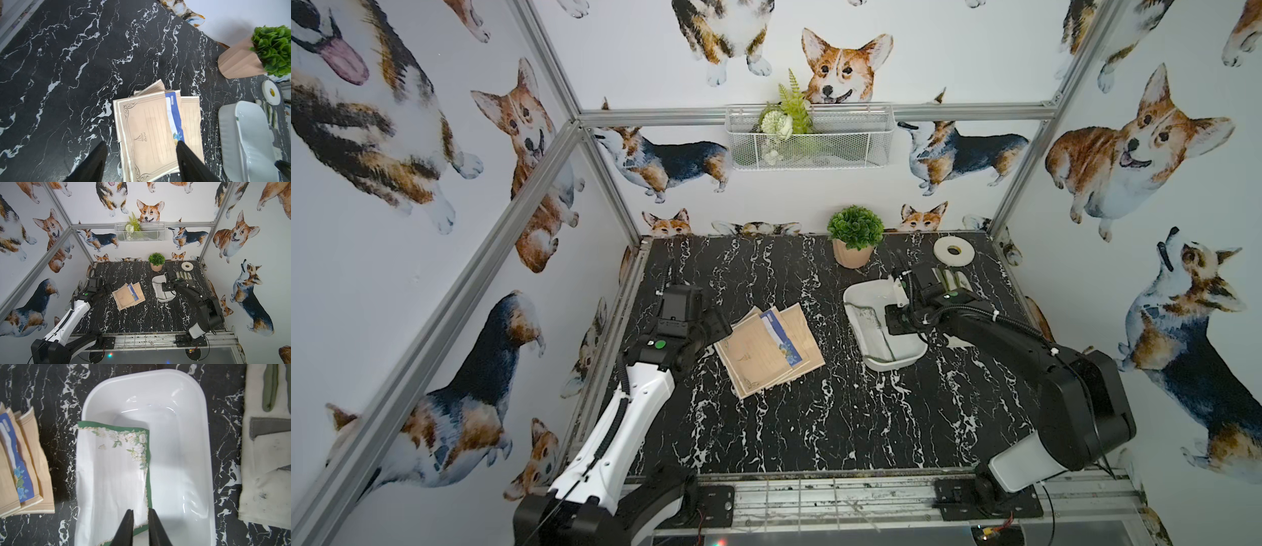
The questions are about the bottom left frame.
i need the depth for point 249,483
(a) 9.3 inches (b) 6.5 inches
b
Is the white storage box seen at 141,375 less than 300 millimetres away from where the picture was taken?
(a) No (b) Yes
b
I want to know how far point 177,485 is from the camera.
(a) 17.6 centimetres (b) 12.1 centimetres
a
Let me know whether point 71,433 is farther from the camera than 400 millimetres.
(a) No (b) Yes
a
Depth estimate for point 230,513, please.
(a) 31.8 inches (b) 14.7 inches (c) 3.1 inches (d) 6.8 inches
d
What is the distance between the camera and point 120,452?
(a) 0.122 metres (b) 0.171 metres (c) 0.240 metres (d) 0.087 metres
b
